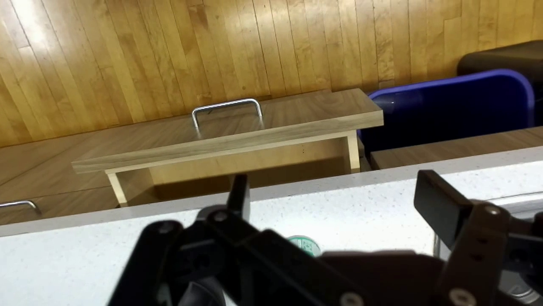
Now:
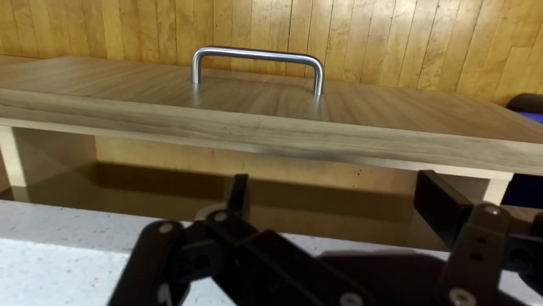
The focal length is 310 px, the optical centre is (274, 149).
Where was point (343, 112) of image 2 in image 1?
[267, 123]
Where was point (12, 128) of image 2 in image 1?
[115, 173]
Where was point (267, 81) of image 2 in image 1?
[235, 114]
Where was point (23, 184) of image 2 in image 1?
[125, 201]
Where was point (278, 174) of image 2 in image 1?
[257, 164]
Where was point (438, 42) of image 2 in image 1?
[384, 34]
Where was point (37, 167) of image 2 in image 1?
[128, 191]
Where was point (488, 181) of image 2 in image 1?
[346, 137]
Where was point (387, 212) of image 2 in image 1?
[328, 170]
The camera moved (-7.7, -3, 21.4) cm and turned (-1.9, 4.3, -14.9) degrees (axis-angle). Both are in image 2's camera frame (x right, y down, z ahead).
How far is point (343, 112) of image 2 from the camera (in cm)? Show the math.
In image 1: (267, 123)
Lens distortion: small
With the camera's turn undone = (267, 123) rotated by (1.9, -4.3, 14.9) degrees = (252, 109)
Shift in x = 252 - 343 = -91 px
Pixels from centre = 252 - 274 = -22 px
Depth = (focal length * move right - pixels from centre * move ahead) / shift = (310 * (-7.7) - (-22) * 21.4) / (-91) = (-2387 - (-470.8)) / (-91) = -1916.2 / (-91) = 21.1 cm
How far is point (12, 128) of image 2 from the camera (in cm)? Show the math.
In image 1: (115, 173)
Lens distortion: small
With the camera's turn undone = (115, 173) rotated by (1.9, -4.3, 14.9) degrees = (85, 117)
Shift in x = 85 - 12 = 73 px
Pixels from centre = 85 - 274 = -189 px
Depth = (focal length * move right - pixels from centre * move ahead) / shift = (310 * (-7.7) - (-189) * 21.4) / 73 = (-2387 - (-4044.6)) / 73 = 1657.6 / 73 = 22.7 cm
